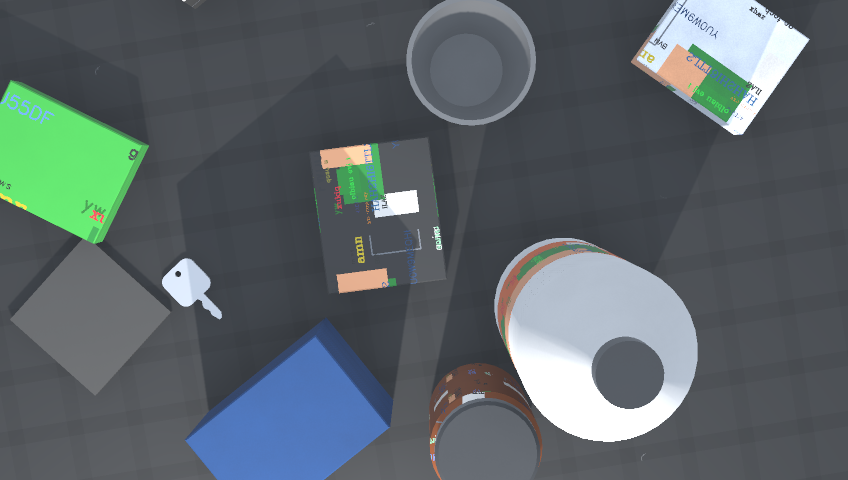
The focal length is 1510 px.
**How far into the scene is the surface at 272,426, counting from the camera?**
87.1 centimeters

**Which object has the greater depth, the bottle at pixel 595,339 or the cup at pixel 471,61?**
The cup

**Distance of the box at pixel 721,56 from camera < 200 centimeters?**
Yes

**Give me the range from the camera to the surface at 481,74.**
95.6 centimeters

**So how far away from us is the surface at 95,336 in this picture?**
96.2 centimeters

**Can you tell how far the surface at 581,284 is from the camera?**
72.0 centimeters

